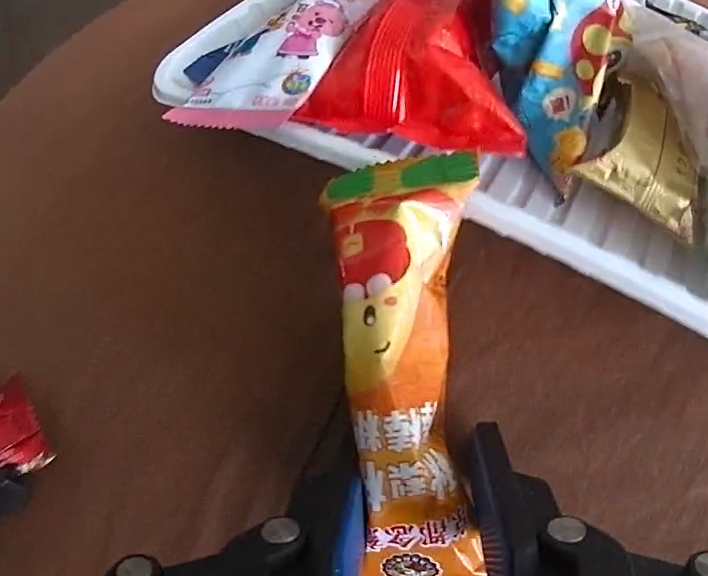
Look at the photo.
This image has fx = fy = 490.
Depth to the blue-yellow bag located at 554,33, please. Answer in a sentence.
The blue-yellow bag located at 554,33 lies at roughly 4.8 in from the camera.
Is the red bag located at 419,73 nearer to the camera than the white tray located at 578,241, or the other way round? Answer in a sentence.
Of the white tray located at 578,241 and the red bag located at 419,73, the one in front from the camera's view is the white tray.
Roughly how far is the long orange-yellow snack bag located at 399,321 from the red bag located at 419,73 in the actual scene? Answer in a sentence.
Taking depth into account, the long orange-yellow snack bag located at 399,321 and the red bag located at 419,73 are 3.1 in apart.
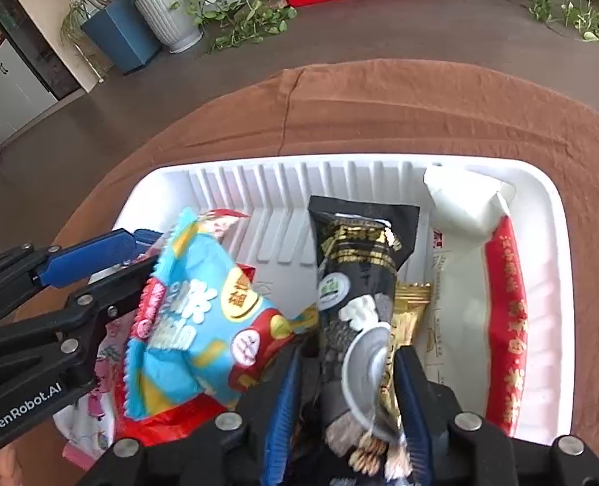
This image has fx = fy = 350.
Depth to the light-blue packet located at 189,322, please. Answer in a sentence.
The light-blue packet located at 189,322 lies at roughly 4.6 in from the camera.
Is point 571,135 nearer to the camera than point 442,176, or the other way round? Answer in a sentence.
Of point 442,176 and point 571,135, the one in front from the camera's view is point 442,176.
Roughly how far is the long black packet located at 357,271 from the white-and-red bag located at 465,271 in the actual scene? Answer in a sentence.
Taking depth into account, the long black packet located at 357,271 and the white-and-red bag located at 465,271 are 1.7 in apart.
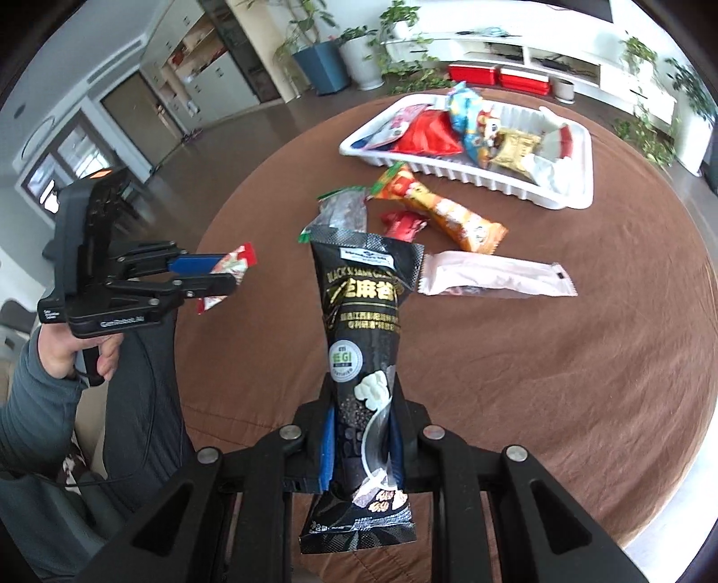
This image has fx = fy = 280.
Depth to the tray located at 561,197, please. Answer in a sentence.
The tray located at 561,197 lies at roughly 6.7 in from the camera.
Is point 571,401 nearer to the camera than the orange pack located at 444,213, or the other way round? Answer in a sentence.
Of the orange pack located at 444,213 and point 571,401, the one in front from the camera's view is point 571,401.
Roughly how far is the red-and-white packet located at 231,265 from point 241,114 in the actual scene? Answer in a sentence.
Taking depth into account, the red-and-white packet located at 231,265 and point 241,114 are 160.1 in apart.
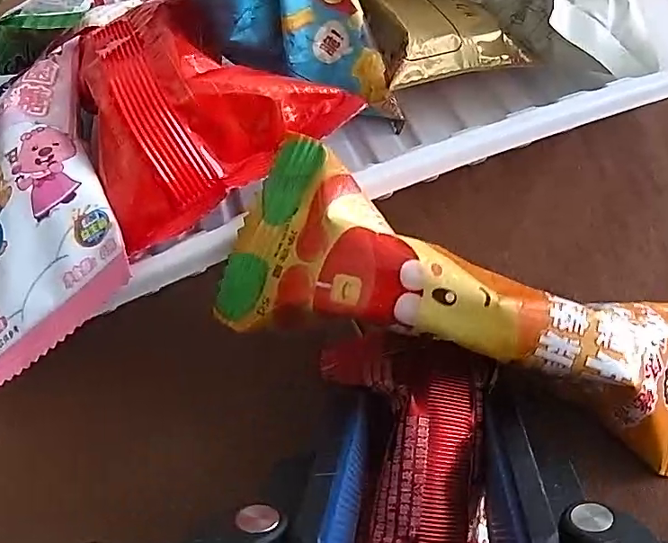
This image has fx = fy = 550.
Depth to point 284,435, please. Answer in a sentence.
Point 284,435 lies at roughly 4.6 in from the camera.
Is the orange cartoon snack packet located at 467,317 nearer to the camera than point 304,433, or the other way round? Answer in a sentence.
Of point 304,433 and the orange cartoon snack packet located at 467,317, the one in front from the camera's view is the orange cartoon snack packet located at 467,317.
Roughly how far is the orange cartoon snack packet located at 467,317 from the dark red snack packet located at 423,506 in the actual scene? Answer in a sentence.
Taking depth into account, the orange cartoon snack packet located at 467,317 and the dark red snack packet located at 423,506 are 1.4 in apart.
